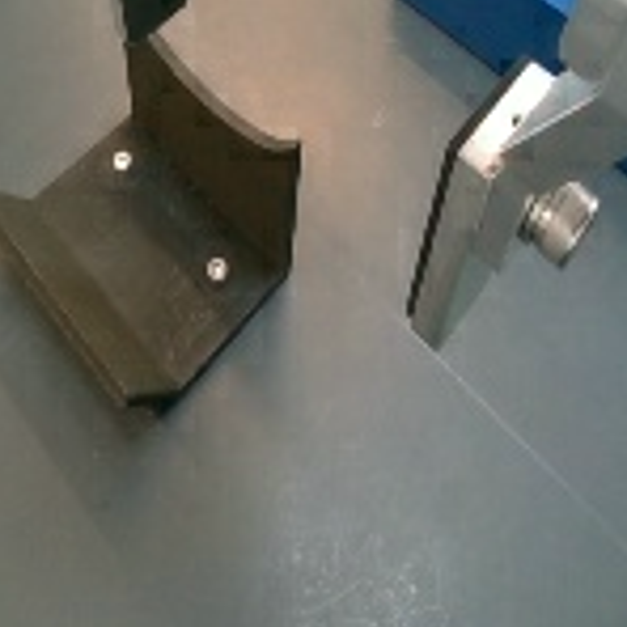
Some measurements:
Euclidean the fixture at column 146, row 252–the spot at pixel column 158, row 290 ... 1.9 cm
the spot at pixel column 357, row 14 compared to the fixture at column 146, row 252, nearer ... the fixture at column 146, row 252
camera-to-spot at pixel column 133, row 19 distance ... 14.6 cm
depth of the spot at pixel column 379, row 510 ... 29.7 cm
